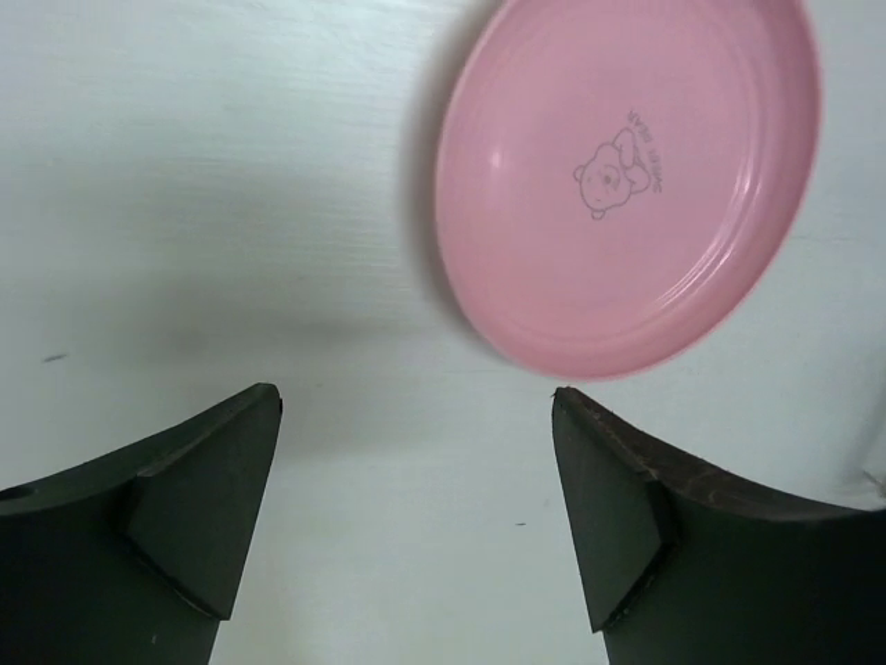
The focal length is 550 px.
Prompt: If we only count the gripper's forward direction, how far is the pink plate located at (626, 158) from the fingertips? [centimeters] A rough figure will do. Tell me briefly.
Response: Roughly 15 centimeters ahead of the tips.

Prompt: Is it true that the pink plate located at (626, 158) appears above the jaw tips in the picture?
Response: Yes.

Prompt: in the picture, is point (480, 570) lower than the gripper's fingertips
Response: Yes.

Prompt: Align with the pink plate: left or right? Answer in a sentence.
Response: I'd say right.

